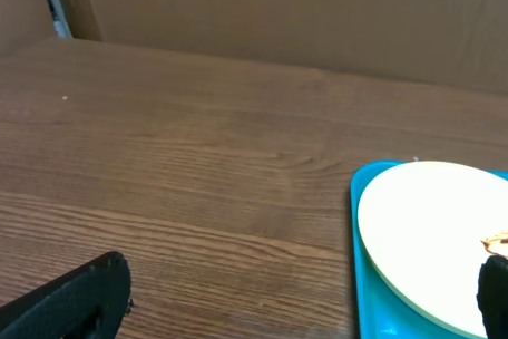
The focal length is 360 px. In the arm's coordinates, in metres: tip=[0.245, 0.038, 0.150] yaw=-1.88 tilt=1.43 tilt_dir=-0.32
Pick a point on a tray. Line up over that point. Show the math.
Tray: at (368, 283)
Where the gripper would land: below the picture
Error right in the picture ≈ 0.065 m
Error up in the picture ≈ 0.109 m
Picture right, in the arm's axes = (cos(yaw), sin(yaw)) = (cos(-1.88), sin(-1.88)) = (-0.304, -0.953)
Picture up, in the arm's axes = (-sin(yaw), cos(yaw)) = (0.953, -0.304)
Move = error right × picture right + error up × picture up = 0.065 × (-0.304, -0.953) + 0.109 × (0.953, -0.304) = (0.084, -0.095) m
Target = tip + move = (0.245, 0.038) + (0.084, -0.095) = (0.329, -0.057) m
Distance to move = √(0.084² + (-0.095)²) = 0.127 m
Lined up before moving (within 0.02 m)? 0.127 ≥ 0.02, so no
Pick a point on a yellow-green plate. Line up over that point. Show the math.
Yellow-green plate: at (470, 243)
Where the gripper would land: below the picture
Error right in the picture ≈ 0.160 m
Error up in the picture ≈ 0.151 m
Picture right, in the arm's axes = (cos(yaw), sin(yaw)) = (cos(-1.88), sin(-1.88)) = (-0.304, -0.953)
Picture up, in the arm's axes = (-sin(yaw), cos(yaw)) = (0.953, -0.304)
Move = error right × picture right + error up × picture up = 0.160 × (-0.304, -0.953) + 0.151 × (0.953, -0.304) = (0.095, -0.198) m
Target = tip + move = (0.245, 0.038) + (0.095, -0.198) = (0.340, -0.160) m
Distance to move = √(0.095² + (-0.198)²) = 0.220 m
Lined up before moving (within 0.02 m)? 0.220 ≥ 0.02, so no
